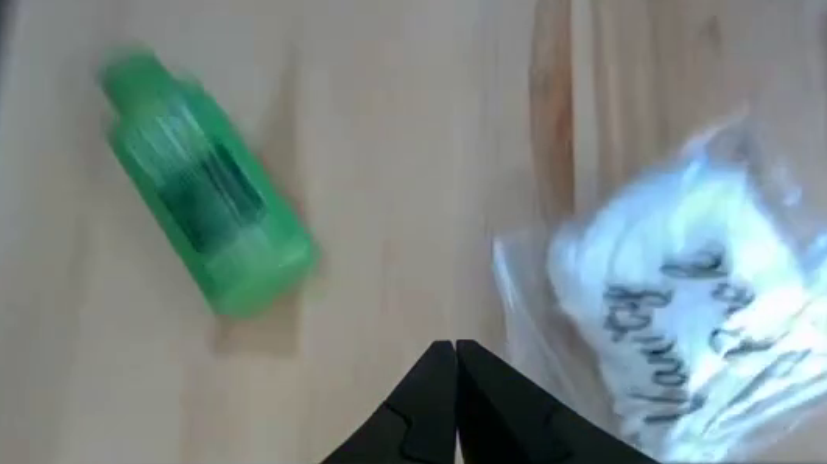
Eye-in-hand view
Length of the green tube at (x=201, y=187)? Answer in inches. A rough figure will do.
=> 4 inches
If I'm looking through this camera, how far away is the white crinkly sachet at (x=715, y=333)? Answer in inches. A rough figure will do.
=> 6 inches
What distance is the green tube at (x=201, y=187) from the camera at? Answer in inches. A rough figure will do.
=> 6 inches
